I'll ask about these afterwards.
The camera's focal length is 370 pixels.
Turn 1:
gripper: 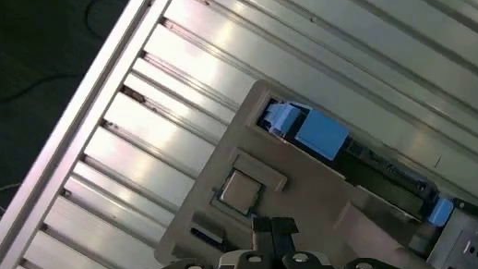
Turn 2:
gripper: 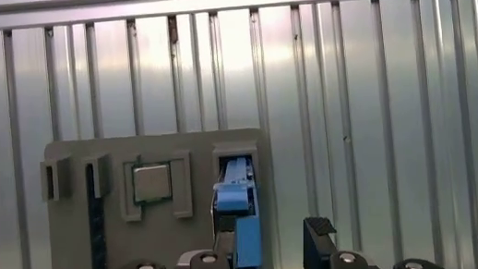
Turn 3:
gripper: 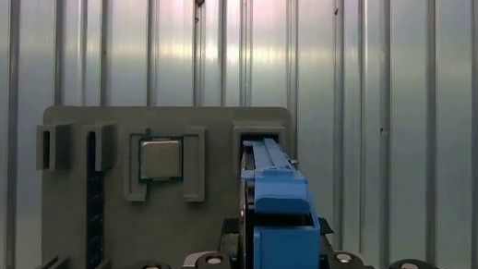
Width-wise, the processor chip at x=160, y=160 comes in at 1.3 inches.
